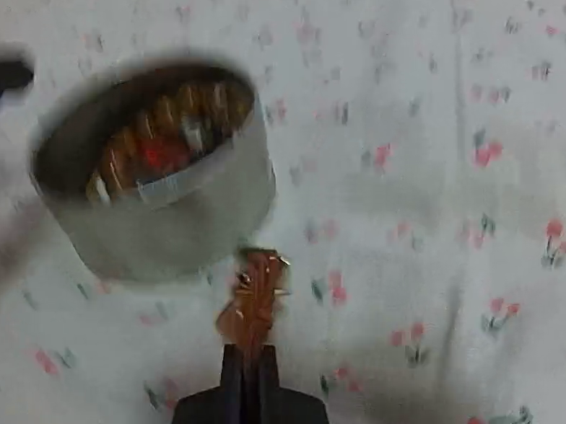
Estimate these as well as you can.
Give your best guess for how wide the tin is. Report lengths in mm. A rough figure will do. Roughly 85 millimetres.
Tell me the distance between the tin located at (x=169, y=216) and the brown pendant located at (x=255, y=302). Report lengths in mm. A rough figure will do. Roughly 41 millimetres.
